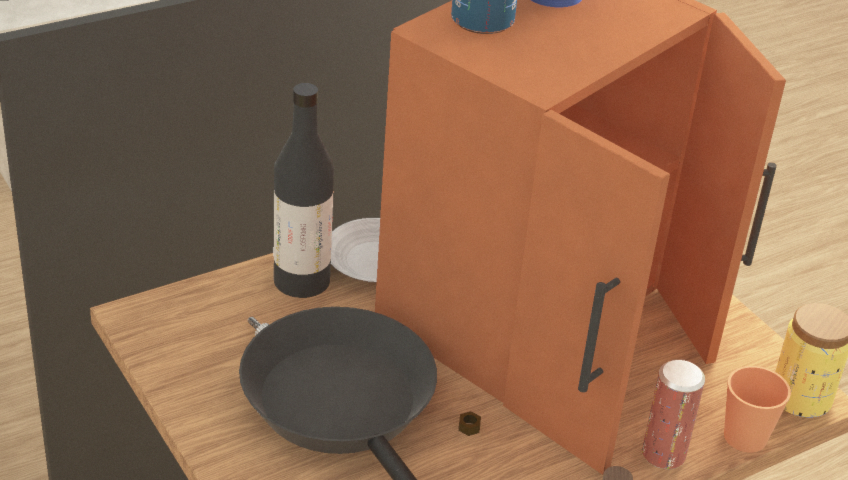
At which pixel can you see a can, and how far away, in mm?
[673, 414], 1689 mm

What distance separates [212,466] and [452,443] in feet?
0.936

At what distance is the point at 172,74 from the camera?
2096 millimetres

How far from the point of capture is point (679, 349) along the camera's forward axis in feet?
6.307

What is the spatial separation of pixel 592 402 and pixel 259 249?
84.4cm

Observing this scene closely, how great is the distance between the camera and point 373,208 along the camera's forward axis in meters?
2.460

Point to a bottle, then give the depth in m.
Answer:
(303, 203), 1.861 m

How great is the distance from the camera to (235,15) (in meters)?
2.096

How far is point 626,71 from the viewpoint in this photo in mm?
1659

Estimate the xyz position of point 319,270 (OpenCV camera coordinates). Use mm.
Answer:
(-138, 40, 1938)

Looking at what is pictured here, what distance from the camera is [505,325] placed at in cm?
175.4

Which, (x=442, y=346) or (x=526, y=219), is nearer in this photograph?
(x=526, y=219)

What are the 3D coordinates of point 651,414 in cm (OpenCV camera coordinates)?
(26.6, 20.4, 171.9)

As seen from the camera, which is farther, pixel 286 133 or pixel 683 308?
pixel 286 133

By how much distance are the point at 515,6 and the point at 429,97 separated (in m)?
0.144

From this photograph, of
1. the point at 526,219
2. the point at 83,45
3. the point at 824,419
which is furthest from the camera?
the point at 83,45

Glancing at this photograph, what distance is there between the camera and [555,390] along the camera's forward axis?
5.667 feet

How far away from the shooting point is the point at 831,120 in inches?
153.04

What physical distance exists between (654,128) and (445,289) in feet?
1.145
